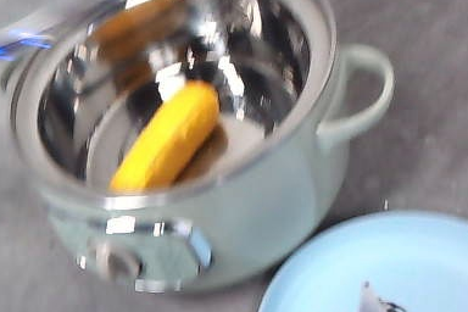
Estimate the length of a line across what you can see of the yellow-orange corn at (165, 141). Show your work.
Actual span ≈ 4.4 cm
Edge pixels: (146, 126), (190, 161)
Apparent span = √((190 - 146)² + (161 - 126)²) = 56 px
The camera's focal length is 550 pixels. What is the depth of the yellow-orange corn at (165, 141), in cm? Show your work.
Distance from the camera = focal length × actual span / apparent span = 550 × 4.4 / 56 = 43.2 cm
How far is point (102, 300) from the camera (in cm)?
44.8
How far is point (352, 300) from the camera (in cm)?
39.0
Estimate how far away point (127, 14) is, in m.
0.45
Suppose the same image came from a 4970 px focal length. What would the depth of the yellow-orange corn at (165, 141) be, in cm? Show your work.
Distance from the camera = focal length × actual span / apparent span = 4970 × 4.4 / 56 = 390.5 cm
